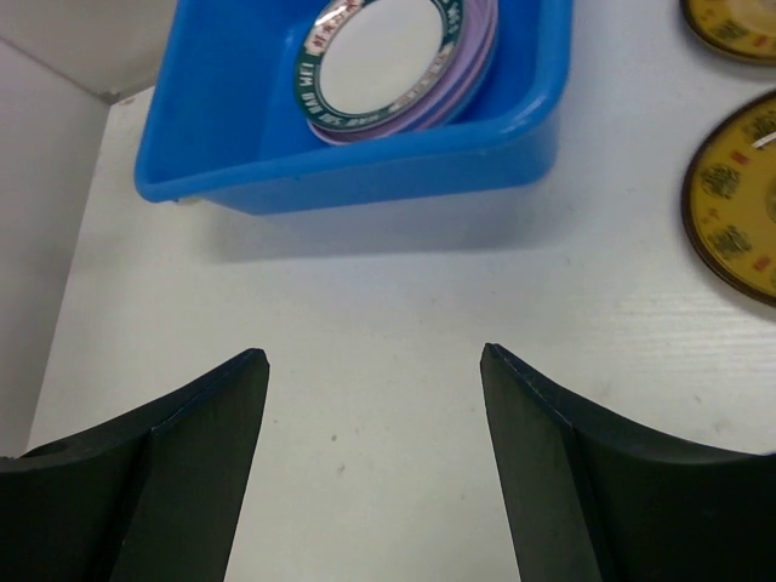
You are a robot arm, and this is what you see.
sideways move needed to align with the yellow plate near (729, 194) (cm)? Right 22.2 cm
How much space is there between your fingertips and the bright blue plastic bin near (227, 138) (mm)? 441 mm
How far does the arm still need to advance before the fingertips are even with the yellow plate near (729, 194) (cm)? 16.1 cm
